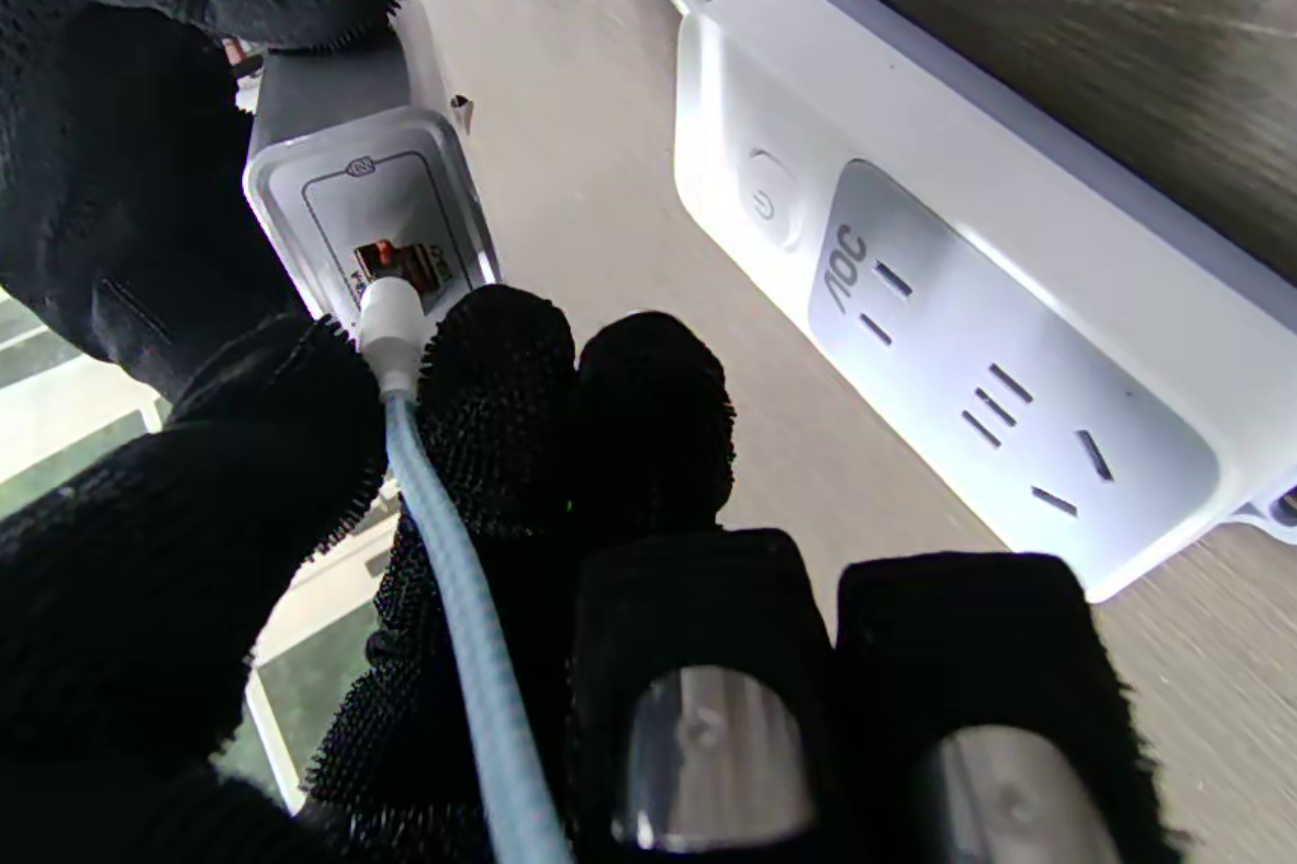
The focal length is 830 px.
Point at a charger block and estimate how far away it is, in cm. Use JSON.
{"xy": [1120, 385], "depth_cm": 9.8}
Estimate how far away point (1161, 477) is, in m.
0.099
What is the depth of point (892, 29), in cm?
12.9
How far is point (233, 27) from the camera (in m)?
0.122
